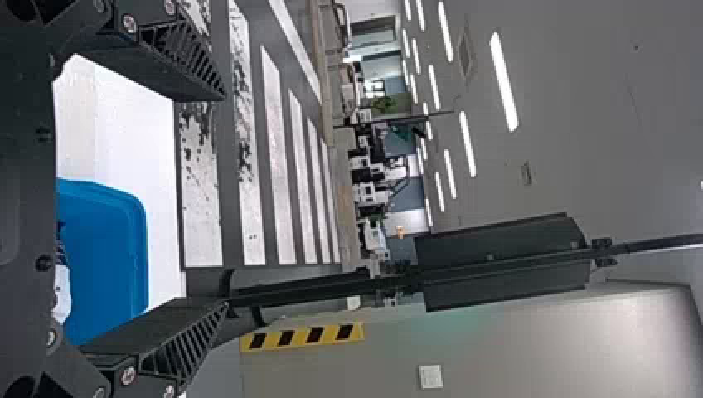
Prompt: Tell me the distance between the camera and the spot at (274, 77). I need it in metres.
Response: The spot at (274, 77) sits about 3.96 m away.

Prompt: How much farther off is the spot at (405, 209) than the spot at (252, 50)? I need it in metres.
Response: The spot at (405, 209) is farther by 7.94 m.

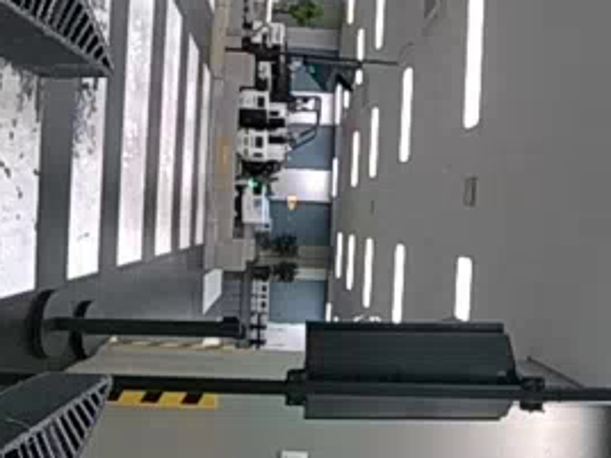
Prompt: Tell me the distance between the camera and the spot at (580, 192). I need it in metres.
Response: The spot at (580, 192) sits about 2.75 m away.

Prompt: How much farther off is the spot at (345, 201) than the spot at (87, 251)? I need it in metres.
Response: The spot at (345, 201) is farther by 7.90 m.

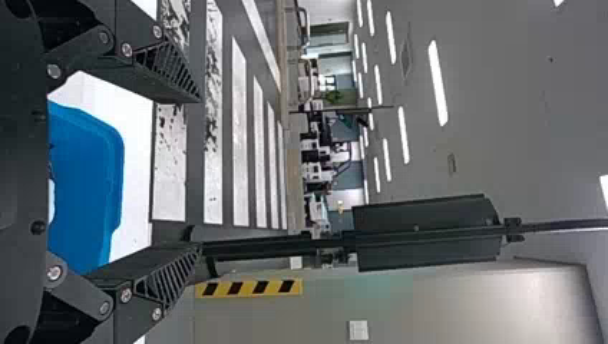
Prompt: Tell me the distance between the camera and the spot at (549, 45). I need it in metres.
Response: The spot at (549, 45) sits about 2.23 m away.

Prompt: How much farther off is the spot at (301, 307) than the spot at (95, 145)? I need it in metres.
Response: The spot at (301, 307) is farther by 1.79 m.

